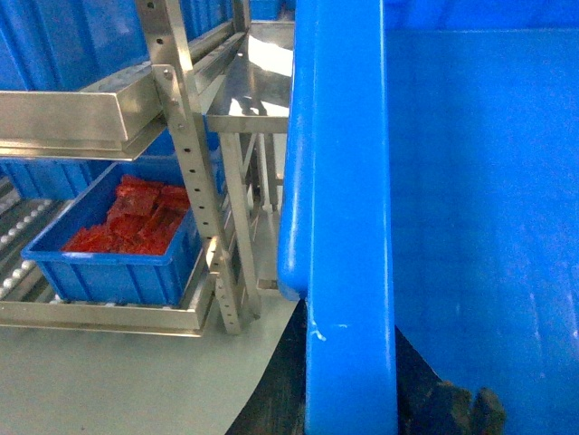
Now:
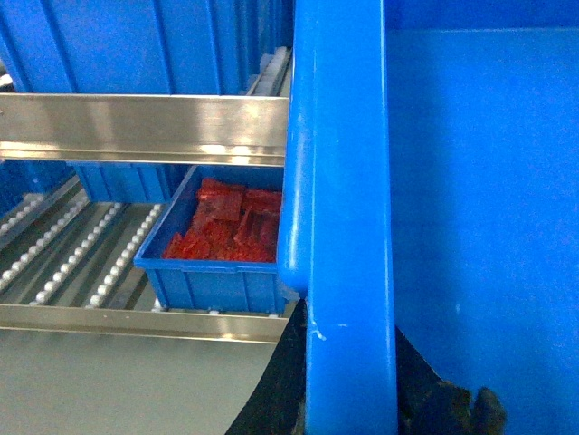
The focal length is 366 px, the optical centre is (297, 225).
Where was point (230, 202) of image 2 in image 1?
[145, 198]
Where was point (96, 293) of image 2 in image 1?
[2, 286]
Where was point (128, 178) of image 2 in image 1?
[55, 176]
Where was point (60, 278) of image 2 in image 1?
out of view
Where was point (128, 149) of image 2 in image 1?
out of view
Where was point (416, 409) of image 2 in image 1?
on the gripper
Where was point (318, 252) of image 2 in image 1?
moved
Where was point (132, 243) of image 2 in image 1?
hidden
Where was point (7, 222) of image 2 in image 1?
out of view
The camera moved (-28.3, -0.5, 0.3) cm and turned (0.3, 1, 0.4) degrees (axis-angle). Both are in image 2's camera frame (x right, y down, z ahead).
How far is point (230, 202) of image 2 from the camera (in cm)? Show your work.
In image 1: (145, 198)
Lens distortion: small
With the camera's turn undone = (145, 198) rotated by (-0.3, -1, -0.4) degrees = (137, 201)
Disparity in x = 137 - 230 = -93 px
Pixels from centre = 137 - 297 = -160 px
Depth = (focal length × move right - pixels from centre × move ahead) / disparity = (366 × (-28.3) - (-160) × 0.3) / (-93) = (-10357.8 - (-48)) / (-93) = -10309.8 / (-93) = 110.9 cm
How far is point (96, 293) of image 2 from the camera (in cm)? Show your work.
In image 1: (2, 286)
Lens distortion: small
With the camera's turn undone = (2, 286) rotated by (-0.3, -1, -0.4) degrees = (-9, 291)
Disparity in x = -9 - 96 = -105 px
Pixels from centre = -9 - 297 = -306 px
Depth = (focal length × move right - pixels from centre × move ahead) / disparity = (366 × (-28.3) - (-306) × 0.3) / (-105) = (-10357.8 - (-91.8)) / (-105) = -10266 / (-105) = 97.8 cm
